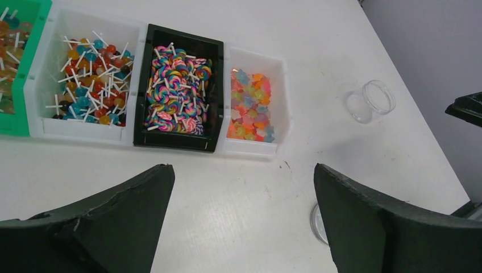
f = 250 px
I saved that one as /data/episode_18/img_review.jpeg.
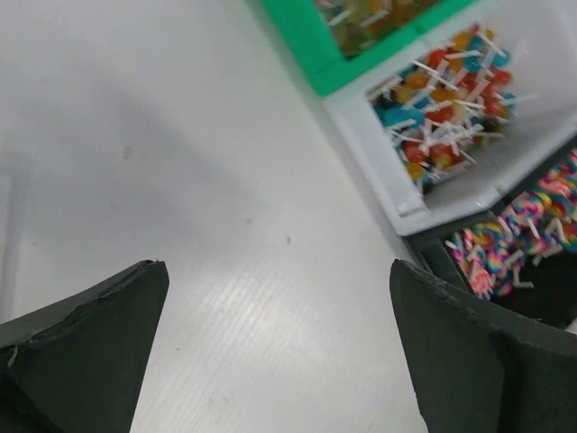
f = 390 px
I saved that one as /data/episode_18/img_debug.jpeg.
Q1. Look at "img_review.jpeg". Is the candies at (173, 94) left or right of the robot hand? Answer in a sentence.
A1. With respect to the fingers, the candies at (173, 94) is located on the left.

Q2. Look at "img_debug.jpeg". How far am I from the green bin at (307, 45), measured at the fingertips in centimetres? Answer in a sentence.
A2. The distance from the fingertips to the green bin at (307, 45) is 18.4 cm.

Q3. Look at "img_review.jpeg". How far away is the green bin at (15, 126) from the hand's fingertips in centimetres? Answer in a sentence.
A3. The straight-line distance between the gripper tips and the green bin at (15, 126) is 32.0 cm.

